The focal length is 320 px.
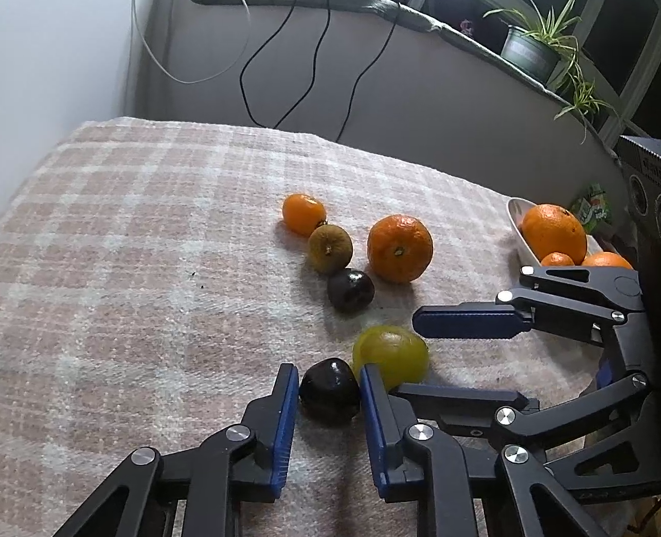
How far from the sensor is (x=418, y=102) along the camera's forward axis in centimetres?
54.7

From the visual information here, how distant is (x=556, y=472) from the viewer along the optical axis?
0.208 ft

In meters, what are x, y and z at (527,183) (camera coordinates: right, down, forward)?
(0.541, -0.245, 0.732)

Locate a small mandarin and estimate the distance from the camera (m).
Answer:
(303, 213), 0.188 m

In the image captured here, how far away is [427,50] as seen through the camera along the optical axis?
464 millimetres

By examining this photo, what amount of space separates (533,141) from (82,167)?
0.863 m

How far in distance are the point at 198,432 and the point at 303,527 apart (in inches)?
2.08

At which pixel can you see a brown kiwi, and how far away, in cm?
(330, 248), 16.9 cm

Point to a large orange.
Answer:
(399, 248)

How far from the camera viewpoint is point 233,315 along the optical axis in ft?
0.464

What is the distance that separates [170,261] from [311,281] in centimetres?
7.7

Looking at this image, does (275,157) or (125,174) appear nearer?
(125,174)

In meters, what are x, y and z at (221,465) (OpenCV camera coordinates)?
(-0.026, 0.047, 0.062)

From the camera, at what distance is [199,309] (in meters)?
0.136

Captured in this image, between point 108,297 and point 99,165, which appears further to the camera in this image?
point 99,165

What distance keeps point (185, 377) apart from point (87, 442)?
52 millimetres

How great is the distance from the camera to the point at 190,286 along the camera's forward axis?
144mm

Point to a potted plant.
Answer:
(536,48)

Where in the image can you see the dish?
(520, 230)

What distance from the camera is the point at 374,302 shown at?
17.6 cm

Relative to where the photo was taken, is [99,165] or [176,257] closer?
[176,257]

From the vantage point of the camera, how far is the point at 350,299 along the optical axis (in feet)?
0.519

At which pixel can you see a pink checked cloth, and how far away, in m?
[130,283], 0.133 m
